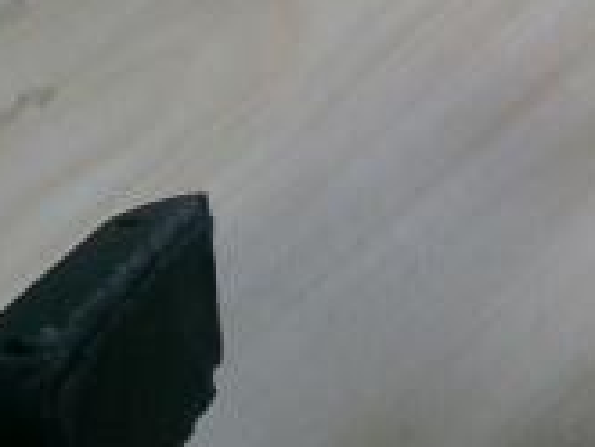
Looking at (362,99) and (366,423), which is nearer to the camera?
(366,423)

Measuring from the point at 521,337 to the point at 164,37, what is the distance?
102mm

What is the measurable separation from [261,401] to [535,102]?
7.9 cm

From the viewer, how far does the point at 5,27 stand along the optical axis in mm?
192

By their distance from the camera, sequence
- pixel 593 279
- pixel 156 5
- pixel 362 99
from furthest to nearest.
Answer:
pixel 156 5
pixel 362 99
pixel 593 279

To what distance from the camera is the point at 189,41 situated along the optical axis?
179 millimetres

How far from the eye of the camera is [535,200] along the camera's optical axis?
0.146m

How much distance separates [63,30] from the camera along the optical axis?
0.617ft

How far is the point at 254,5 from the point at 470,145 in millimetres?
61

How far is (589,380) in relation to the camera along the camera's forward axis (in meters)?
0.131

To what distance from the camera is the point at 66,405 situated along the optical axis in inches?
2.78

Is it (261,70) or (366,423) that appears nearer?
(366,423)

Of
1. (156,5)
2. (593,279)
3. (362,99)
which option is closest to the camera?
(593,279)

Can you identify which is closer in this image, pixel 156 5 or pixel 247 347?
pixel 247 347

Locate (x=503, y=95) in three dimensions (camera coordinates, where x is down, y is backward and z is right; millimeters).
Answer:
(-26, -157, 42)

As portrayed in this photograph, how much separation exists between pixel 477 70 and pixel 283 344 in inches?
2.70

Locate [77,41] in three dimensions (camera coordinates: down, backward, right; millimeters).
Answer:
(-41, -186, -48)

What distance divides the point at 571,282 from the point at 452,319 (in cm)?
2.3

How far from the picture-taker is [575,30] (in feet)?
0.521

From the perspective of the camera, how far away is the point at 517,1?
165 mm

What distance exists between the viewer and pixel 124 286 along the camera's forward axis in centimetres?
8.1

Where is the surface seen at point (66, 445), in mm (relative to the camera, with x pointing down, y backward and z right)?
(18, -71, -19)
